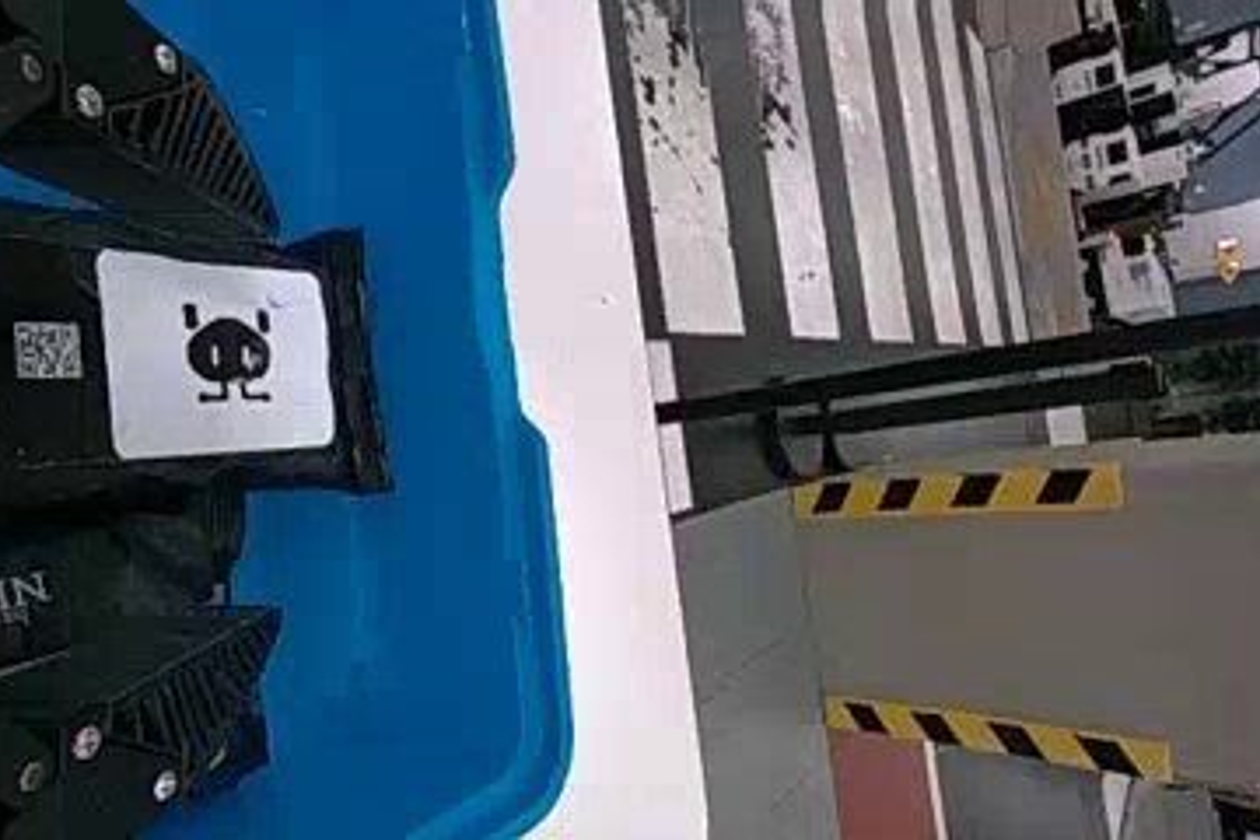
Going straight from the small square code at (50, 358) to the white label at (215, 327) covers 43 millimeters.
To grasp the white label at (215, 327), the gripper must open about 65 millimeters.
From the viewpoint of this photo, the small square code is 180 millimeters away.
